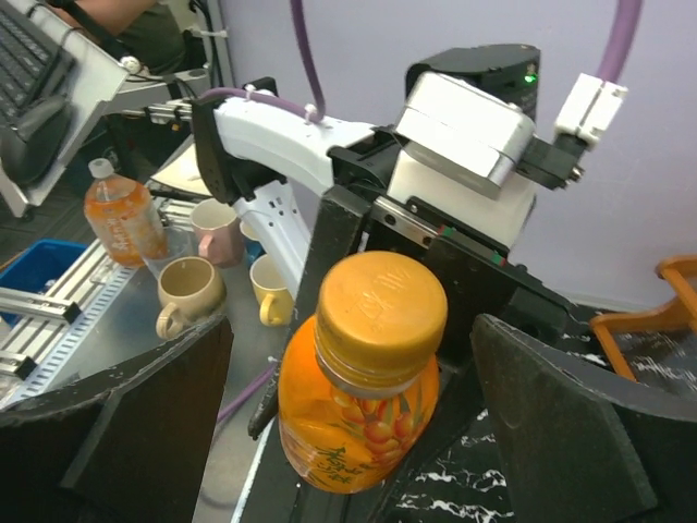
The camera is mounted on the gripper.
> Is the cap seen at (x=383, y=304) narrow enough to fit in the gripper, which opens to 16 mm?
No.
> Is the bottle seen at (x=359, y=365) too wide to go between the gripper's fingers at their full opening of 50 mm?
Yes.
> Relative to the bottle seen at (x=359, y=365), where is the cap seen at (x=383, y=304) along the camera's left/right, up/down and forward/back axes? Report lengths in mm. Use signs: + is left and up and forward.
-7, +18, +0
